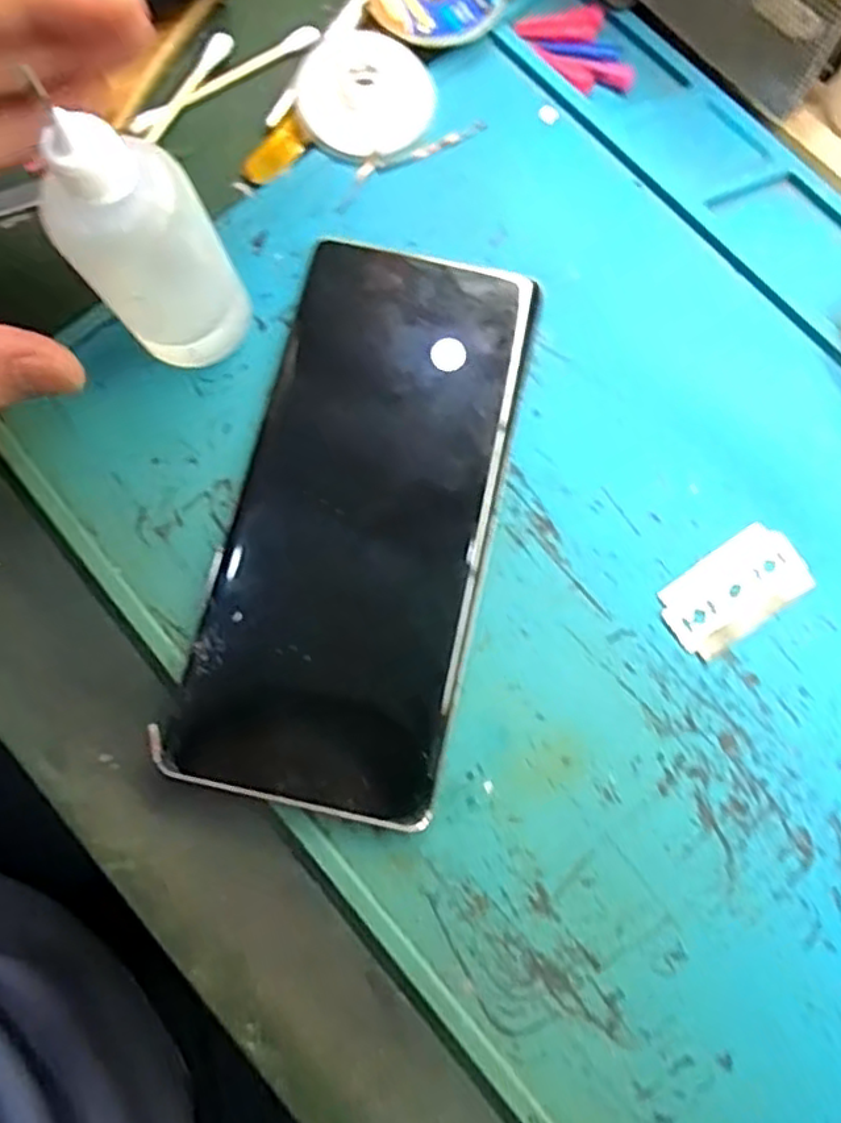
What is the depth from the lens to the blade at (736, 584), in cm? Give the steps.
Opposite edges: (671, 634), (794, 546)
Real size across the view ≈ 4.3 cm
Size in the image = √((794 − 671)² + (634 − 546)²) = 151 px
Focal length ≈ 780 px
Distance from the camera = focal length × real size ÷ size in the image = 780 × 4.3 ÷ 151 = 22.2 cm
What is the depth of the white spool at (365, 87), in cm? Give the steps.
Opposite edges: (295, 100), (437, 100)
Real size across the view ≈ 4.6 cm
Size in the image = 437 − 295 = 142 px
Distance from the camera = focal length × real size ÷ size in the image = 780 × 4.6 ÷ 142 = 25.3 cm
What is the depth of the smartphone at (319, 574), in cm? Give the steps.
Opposite edges: (398, 253), (282, 805)
Real size across the view ≈ 16.1 cm
Size in the image = √((398 − 282)² + (805 − 253)²) = 564 px
Distance from the camera = focal length × real size ÷ size in the image = 780 × 16.1 ÷ 564 = 22.3 cm
